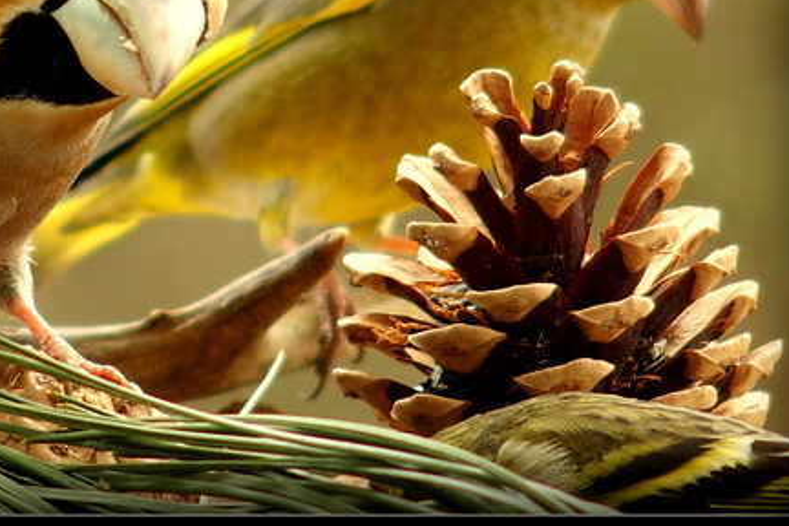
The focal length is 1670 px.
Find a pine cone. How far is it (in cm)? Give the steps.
Location: (554, 274)
Endpoints: (349, 256), (755, 296)
Size in the image = sqrt((755 - 349)^2 + (296 - 256)^2) = 408 px
Actual size: about 5.7 cm
Distance from the camera = focal length * actual size / size in the image = 1670 * 5.7 / 408 = 23.3 cm
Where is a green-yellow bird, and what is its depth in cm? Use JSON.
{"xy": [408, 30], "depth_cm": 32.9}
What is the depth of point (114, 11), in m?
0.245
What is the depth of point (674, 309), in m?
0.235
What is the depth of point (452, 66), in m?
0.323
